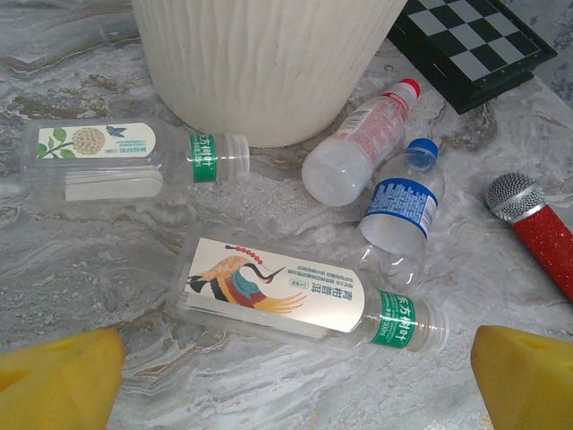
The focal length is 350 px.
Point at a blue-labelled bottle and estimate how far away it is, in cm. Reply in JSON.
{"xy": [395, 227], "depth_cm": 28.4}
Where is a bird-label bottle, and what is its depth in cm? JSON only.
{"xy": [76, 160], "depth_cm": 24.3}
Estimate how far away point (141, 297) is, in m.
0.268
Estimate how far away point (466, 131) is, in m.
0.431
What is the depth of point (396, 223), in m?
0.282
